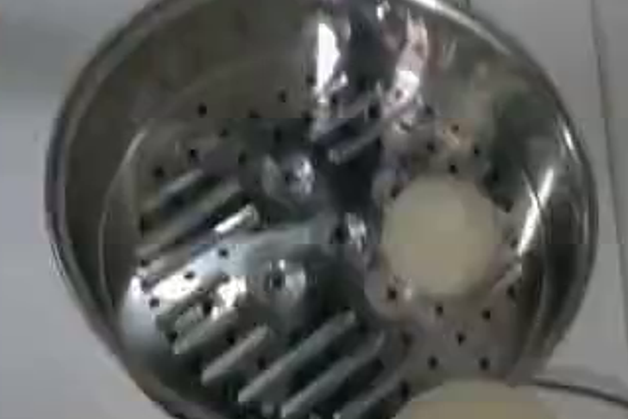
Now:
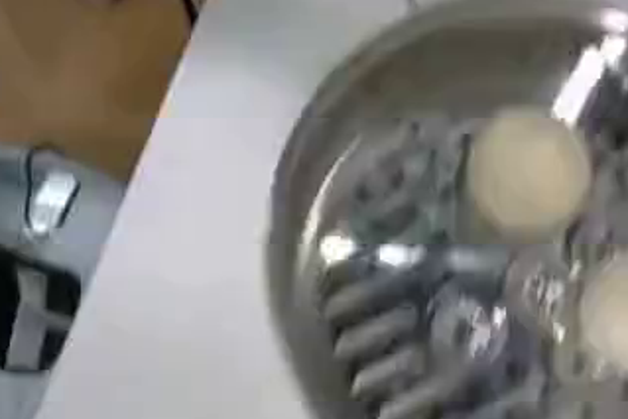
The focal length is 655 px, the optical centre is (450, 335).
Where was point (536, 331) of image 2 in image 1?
[347, 266]
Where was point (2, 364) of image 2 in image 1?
out of view
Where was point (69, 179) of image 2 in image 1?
out of view
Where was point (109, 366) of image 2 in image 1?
out of view
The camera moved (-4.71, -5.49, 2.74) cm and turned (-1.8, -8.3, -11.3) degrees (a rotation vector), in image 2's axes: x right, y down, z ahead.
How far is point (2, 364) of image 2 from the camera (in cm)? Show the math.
In image 1: out of view, so can't triangulate
Depth ≈ 94.4 cm
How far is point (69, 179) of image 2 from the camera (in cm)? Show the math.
In image 1: out of view, so can't triangulate
Depth ≈ 107.0 cm
